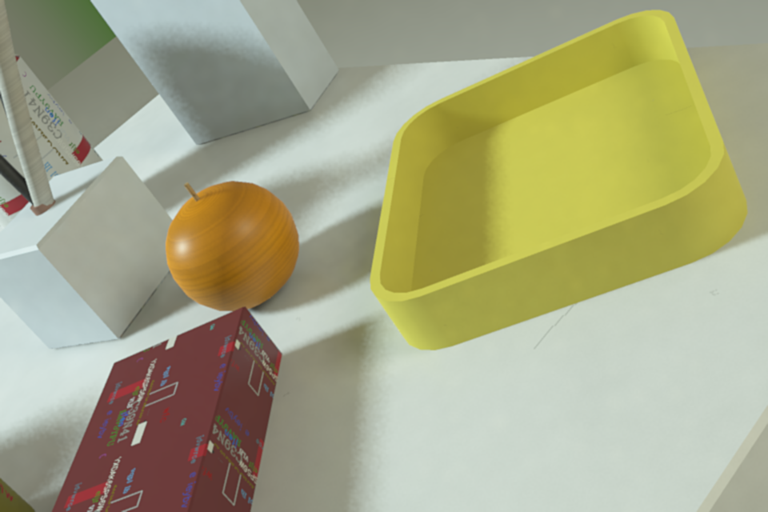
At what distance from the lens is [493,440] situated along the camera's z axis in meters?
0.331

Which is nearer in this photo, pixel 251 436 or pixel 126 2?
pixel 251 436

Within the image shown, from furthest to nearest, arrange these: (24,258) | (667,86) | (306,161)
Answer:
(306,161)
(24,258)
(667,86)

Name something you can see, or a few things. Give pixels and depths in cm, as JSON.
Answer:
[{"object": "tray", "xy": [551, 181], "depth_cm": 43.5}]

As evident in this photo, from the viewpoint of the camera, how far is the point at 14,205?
2.130 feet

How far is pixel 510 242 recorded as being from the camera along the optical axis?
0.414m

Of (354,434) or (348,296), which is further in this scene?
(348,296)

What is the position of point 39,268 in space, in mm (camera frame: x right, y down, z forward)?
(-188, 7, 522)

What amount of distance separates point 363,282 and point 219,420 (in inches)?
4.48

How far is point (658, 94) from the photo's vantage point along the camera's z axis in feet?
1.466

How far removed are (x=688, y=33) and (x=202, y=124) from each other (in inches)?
57.16

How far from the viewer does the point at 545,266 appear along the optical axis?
356 millimetres

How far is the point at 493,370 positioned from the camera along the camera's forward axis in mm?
360

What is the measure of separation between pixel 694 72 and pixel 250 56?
1.144ft

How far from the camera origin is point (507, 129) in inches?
19.53

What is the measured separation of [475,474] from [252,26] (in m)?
0.408

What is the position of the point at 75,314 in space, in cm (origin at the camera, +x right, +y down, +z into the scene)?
(-17.5, 3.3, 54.2)

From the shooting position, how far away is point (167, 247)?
1.551 feet
